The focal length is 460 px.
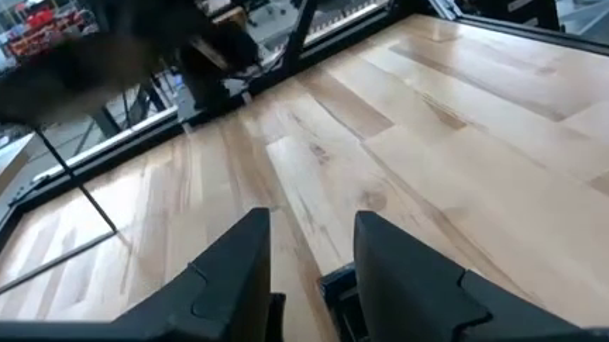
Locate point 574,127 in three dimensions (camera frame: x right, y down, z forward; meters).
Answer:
(0.202, -0.033, 0.351)

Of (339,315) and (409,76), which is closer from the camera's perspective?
(339,315)

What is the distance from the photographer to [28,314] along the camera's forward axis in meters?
0.473

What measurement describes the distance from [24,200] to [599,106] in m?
0.825

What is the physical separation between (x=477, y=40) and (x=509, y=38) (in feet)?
0.141

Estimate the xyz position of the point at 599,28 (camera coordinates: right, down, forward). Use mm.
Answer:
(1318, -639, 2084)

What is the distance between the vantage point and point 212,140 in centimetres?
67.9

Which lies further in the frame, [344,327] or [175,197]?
[175,197]

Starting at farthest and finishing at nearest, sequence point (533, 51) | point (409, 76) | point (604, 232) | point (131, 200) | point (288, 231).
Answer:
point (131, 200) > point (409, 76) > point (533, 51) > point (288, 231) > point (604, 232)

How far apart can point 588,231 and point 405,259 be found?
244mm

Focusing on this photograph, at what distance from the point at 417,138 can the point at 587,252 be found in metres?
0.192

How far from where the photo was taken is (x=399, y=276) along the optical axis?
7.9 centimetres

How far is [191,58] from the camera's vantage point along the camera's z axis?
35.2 centimetres

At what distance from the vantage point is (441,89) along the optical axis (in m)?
0.495

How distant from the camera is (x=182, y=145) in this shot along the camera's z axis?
713mm

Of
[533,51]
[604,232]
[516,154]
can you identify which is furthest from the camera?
[533,51]

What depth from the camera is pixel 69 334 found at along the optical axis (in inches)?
1.33

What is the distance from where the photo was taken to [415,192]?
0.370 m

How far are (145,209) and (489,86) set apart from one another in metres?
0.424

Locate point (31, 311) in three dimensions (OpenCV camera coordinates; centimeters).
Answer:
(-29.3, 15.2, 47.5)

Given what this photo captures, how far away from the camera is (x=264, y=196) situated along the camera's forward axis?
18.43 inches

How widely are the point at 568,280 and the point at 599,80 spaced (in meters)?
0.209

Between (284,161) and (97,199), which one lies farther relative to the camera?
(97,199)
